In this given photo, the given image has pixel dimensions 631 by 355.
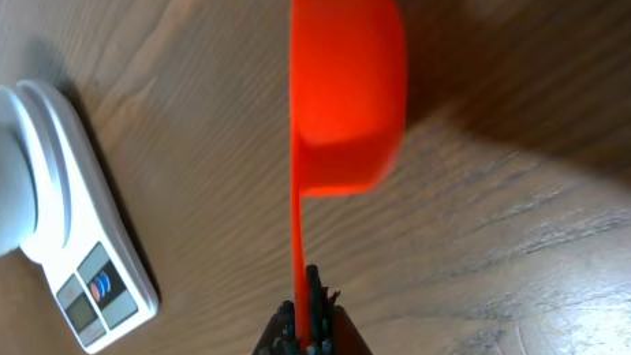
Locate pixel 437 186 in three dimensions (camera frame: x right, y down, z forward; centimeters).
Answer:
(4.2, 0.3, 15.3)

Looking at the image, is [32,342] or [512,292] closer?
[512,292]

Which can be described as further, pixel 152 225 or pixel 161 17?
pixel 152 225

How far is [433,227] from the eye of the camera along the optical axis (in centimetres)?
15.7

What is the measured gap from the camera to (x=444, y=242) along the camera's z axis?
155 mm

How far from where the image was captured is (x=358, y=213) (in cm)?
17.7

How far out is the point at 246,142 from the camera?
0.698 ft

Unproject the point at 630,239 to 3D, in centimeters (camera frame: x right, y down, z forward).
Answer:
(8.4, 1.7, 12.0)

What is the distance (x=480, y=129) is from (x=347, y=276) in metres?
0.082

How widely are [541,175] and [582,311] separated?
0.136ft

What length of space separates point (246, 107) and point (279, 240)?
2.56 inches

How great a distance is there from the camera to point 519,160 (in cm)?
13.5

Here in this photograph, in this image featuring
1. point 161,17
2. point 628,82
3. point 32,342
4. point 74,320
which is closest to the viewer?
point 628,82

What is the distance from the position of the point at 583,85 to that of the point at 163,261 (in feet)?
0.822

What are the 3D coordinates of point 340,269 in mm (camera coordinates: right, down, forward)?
(11, 39, 188)

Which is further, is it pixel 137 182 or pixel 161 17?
pixel 137 182

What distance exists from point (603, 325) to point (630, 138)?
0.053 m

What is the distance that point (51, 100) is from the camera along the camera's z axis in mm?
314

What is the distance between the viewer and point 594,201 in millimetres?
124

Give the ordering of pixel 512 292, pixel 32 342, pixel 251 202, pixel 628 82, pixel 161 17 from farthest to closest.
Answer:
pixel 32 342 → pixel 161 17 → pixel 251 202 → pixel 512 292 → pixel 628 82

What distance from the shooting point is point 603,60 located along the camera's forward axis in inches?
4.63

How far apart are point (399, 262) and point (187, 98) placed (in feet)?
0.469

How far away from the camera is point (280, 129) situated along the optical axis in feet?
0.643
